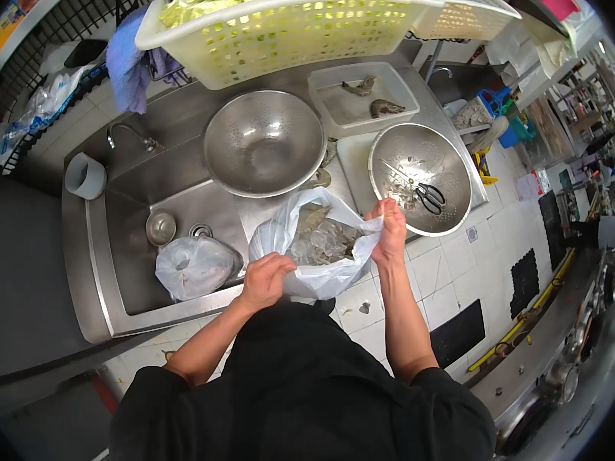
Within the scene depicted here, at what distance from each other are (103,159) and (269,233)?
2.628ft

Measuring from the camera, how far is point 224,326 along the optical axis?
401mm

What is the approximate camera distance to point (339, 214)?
1.657ft

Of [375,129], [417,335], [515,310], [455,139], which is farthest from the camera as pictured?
[515,310]

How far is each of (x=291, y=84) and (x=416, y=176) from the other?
1.757 feet

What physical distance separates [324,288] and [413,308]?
0.188m

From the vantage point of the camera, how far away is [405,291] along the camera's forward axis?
433 millimetres

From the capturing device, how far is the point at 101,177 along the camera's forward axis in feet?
1.976

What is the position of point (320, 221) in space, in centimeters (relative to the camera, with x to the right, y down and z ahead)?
(2.9, -2.1, 53.6)

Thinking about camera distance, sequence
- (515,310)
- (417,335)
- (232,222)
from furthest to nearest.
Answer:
(515,310), (232,222), (417,335)

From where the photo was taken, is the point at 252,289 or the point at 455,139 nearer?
the point at 252,289

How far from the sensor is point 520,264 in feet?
4.941

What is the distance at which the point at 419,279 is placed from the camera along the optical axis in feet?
4.915

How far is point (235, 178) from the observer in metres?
0.615

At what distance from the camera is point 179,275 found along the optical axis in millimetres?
833

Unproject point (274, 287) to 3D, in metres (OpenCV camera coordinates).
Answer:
(-0.059, 0.103, 0.420)

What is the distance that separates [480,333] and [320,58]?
6.981 feet

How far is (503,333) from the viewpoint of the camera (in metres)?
1.396

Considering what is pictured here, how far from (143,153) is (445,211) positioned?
3.366 feet

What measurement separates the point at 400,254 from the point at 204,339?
410 mm

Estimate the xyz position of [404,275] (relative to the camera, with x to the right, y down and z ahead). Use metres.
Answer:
(0.194, 0.091, 0.438)

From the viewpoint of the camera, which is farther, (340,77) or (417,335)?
(340,77)

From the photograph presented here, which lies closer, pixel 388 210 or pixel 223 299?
pixel 388 210
